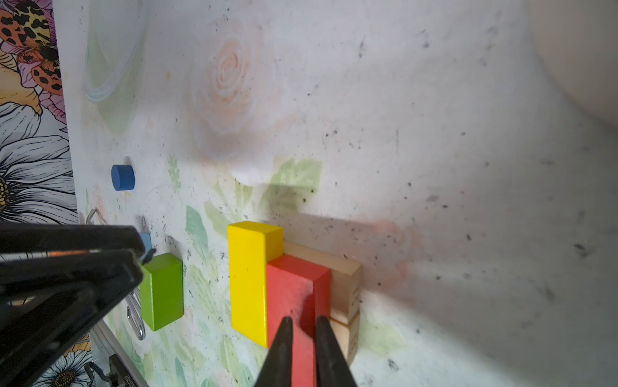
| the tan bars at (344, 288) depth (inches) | 4.0 |
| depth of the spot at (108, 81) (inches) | 11.2 |
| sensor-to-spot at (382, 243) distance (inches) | 4.1 |
